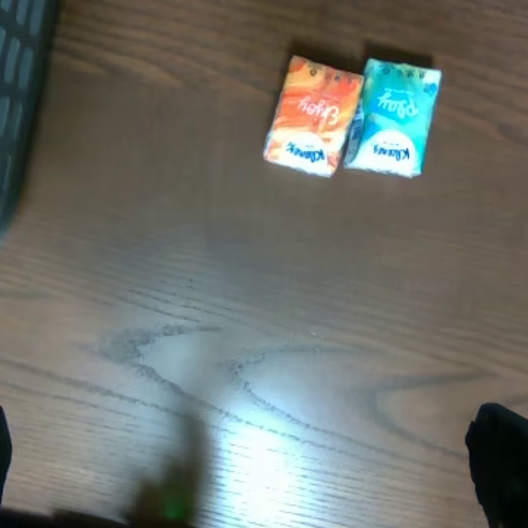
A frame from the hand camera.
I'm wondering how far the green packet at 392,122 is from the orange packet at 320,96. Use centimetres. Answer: 5.3 cm.
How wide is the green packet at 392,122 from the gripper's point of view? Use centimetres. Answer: 5.0 cm.
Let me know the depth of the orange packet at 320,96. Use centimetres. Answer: 33.4 cm.
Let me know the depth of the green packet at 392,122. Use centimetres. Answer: 32.8 cm.
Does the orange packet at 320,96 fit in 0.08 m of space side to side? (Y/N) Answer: Y.
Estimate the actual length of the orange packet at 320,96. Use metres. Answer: 0.073 m.
